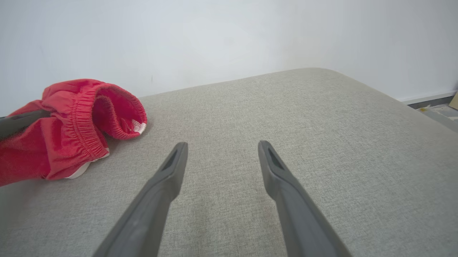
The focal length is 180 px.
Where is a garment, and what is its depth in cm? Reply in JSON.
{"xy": [67, 124], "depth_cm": 17.4}
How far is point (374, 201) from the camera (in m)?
0.149
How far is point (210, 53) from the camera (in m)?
0.530
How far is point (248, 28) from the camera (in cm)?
50.6
